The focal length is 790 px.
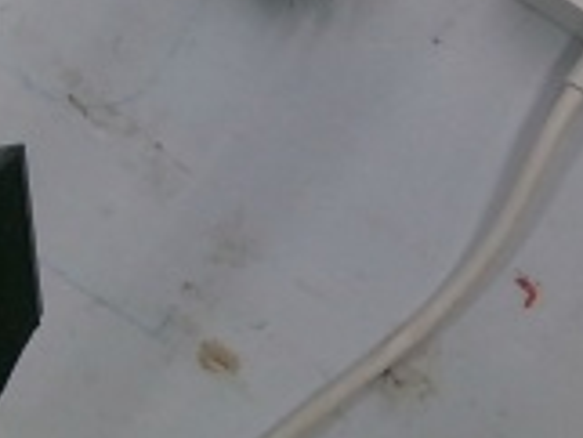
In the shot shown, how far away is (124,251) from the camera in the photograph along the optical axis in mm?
282

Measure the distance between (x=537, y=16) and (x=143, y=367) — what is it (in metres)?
0.185

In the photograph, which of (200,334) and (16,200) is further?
(200,334)

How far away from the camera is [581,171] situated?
27.1 cm

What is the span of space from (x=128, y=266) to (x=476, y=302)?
0.405 ft

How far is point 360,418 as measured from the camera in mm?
284

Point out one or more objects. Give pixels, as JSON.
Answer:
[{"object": "white cord", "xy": [439, 305]}]

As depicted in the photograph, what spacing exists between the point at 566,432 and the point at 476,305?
0.055m

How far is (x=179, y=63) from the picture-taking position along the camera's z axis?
0.274 meters

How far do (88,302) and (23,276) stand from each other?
177mm

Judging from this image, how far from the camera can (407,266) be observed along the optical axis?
0.277m

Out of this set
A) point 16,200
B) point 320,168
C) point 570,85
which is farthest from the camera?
point 320,168

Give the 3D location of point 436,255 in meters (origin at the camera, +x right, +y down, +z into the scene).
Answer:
(0.050, 0.012, 0.277)

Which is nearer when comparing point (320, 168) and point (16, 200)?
point (16, 200)

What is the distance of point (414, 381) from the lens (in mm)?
281

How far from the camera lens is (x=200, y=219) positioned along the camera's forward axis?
0.917 feet

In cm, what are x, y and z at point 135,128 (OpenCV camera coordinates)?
(-5.6, -3.2, 27.8)

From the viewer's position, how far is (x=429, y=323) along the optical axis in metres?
0.274
